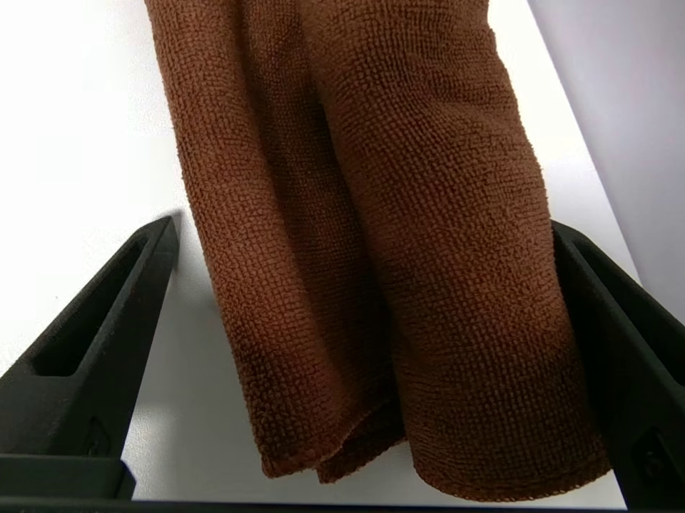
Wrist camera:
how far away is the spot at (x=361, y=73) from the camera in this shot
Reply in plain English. The camera is 87 mm from the spot at (x=361, y=73).
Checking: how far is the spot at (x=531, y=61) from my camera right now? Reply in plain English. It's about 217 mm away.
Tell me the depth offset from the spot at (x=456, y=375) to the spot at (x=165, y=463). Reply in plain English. The spot at (x=165, y=463) sits 43 mm further back.
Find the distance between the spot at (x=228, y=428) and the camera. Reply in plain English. Roughly 142 mm.
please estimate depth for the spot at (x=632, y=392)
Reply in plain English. The camera is 86 mm from the spot at (x=632, y=392).
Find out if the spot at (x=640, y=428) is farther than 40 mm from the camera yep
